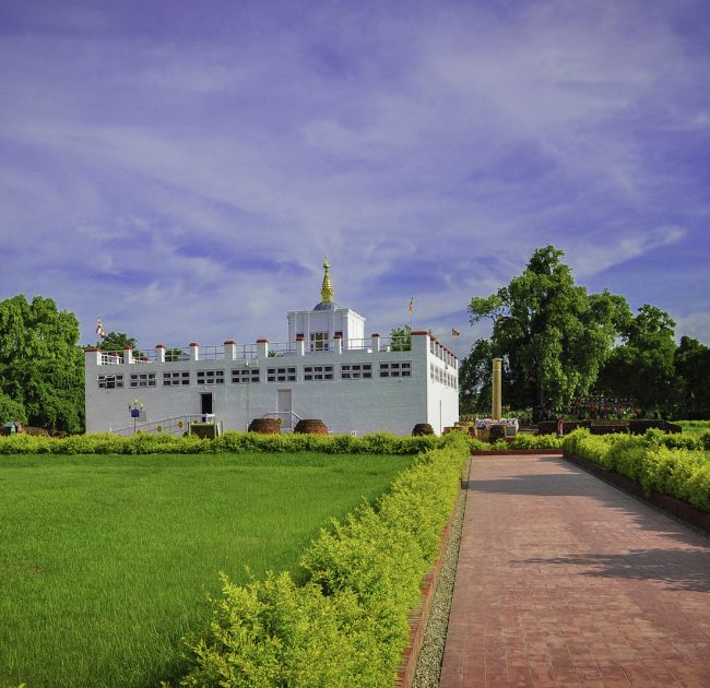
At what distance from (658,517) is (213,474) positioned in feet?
35.6

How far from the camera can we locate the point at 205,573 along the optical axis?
7.37 meters

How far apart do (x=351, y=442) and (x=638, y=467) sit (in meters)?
12.3

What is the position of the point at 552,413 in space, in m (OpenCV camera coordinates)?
(12.20, 4.29, 46.00)

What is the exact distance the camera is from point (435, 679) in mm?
5160

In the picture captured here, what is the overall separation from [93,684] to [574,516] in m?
8.97

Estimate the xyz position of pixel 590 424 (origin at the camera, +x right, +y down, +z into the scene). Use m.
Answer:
(11.27, 3.84, 35.59)

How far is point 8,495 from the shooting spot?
14.8 meters

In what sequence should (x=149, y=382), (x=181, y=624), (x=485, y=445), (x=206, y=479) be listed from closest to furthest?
(x=181, y=624) → (x=206, y=479) → (x=485, y=445) → (x=149, y=382)

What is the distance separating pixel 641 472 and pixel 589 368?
31274 millimetres

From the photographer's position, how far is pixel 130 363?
4112 centimetres

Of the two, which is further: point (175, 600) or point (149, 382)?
point (149, 382)

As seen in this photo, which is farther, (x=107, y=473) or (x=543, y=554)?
(x=107, y=473)

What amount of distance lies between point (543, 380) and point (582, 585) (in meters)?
36.4

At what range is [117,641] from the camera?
5363 millimetres

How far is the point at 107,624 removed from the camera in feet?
19.0

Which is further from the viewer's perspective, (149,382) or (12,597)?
(149,382)

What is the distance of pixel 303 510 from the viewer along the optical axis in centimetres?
1175

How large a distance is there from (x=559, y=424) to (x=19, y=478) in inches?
1042

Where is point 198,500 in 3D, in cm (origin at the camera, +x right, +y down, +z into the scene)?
(-282, 282, 1340)

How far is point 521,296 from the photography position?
4550 cm

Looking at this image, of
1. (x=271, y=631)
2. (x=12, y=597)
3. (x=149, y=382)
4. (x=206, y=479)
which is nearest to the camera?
(x=271, y=631)

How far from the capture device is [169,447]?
86.4ft
